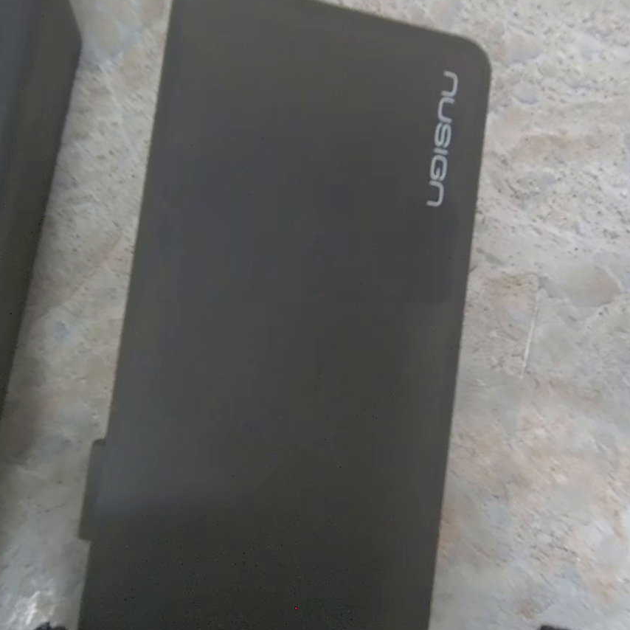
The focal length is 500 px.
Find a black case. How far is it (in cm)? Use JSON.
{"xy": [268, 468], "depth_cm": 9.5}
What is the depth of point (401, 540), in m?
0.098
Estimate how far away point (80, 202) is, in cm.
11.4
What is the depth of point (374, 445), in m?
0.099
